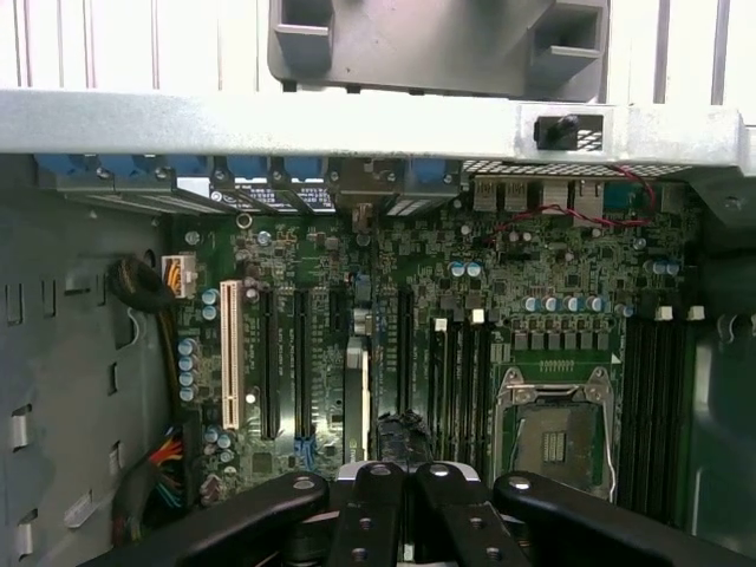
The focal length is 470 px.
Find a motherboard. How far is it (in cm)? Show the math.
Location: (455, 331)
Endpoints: (179, 344), (625, 337)
Apparent size = √((625 − 179)² + (344 − 337)²) = 446 px
Real size ≈ 27.1 cm
Depth = focal length × real size ÷ apparent size = 470 × 27.1 ÷ 446 = 28.6 cm
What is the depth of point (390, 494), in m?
0.096
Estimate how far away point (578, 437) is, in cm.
29.2
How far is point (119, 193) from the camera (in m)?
0.169
